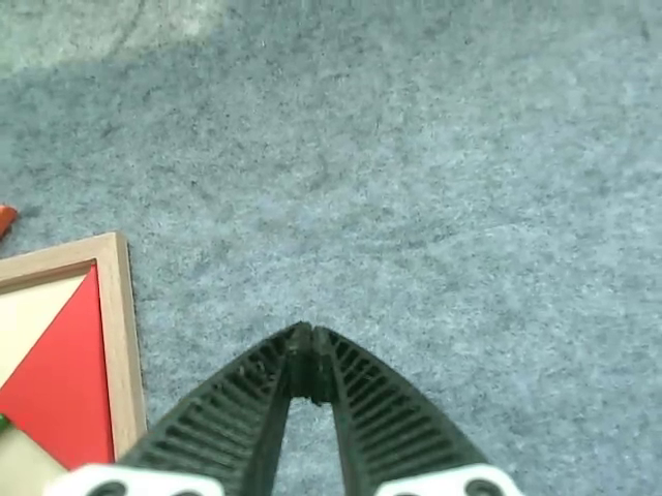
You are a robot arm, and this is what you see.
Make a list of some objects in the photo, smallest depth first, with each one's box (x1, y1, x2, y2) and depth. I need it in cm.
1. wooden puzzle tray: [0, 233, 146, 496]; 18.6 cm
2. red triangle block: [0, 267, 114, 470]; 18.6 cm
3. orange block: [0, 205, 18, 238]; 21.5 cm

